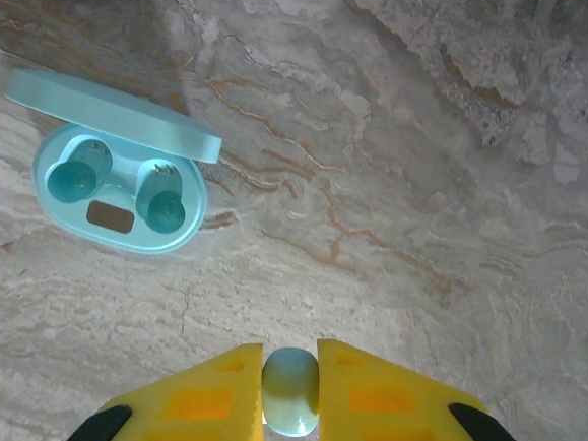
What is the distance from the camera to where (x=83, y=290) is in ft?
0.515

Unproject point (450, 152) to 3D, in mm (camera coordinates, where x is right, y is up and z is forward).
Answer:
(63, 27, 159)

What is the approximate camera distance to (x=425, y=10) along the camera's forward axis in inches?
5.84

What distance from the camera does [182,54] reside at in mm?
144

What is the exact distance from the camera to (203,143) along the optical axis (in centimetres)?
10.9

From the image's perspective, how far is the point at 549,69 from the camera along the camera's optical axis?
0.157m

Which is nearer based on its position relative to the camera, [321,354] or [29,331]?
[321,354]

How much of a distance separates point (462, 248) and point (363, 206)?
0.047m

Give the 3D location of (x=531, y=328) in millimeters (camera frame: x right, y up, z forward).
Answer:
(105, -48, 178)

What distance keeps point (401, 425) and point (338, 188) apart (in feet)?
0.354

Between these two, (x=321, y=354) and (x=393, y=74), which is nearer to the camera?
(x=321, y=354)

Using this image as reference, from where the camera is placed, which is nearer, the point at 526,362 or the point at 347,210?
the point at 347,210

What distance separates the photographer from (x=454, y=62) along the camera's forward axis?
0.153m

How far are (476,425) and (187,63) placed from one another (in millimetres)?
140

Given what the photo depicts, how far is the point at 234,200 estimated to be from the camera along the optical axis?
0.510 feet

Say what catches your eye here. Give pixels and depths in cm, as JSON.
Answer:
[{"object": "pale teal earbud", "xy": [291, 390], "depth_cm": 8.4}, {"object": "teal charging case", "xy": [119, 197], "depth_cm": 13.3}]

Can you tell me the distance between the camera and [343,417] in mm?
61

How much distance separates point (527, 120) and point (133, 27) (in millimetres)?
156
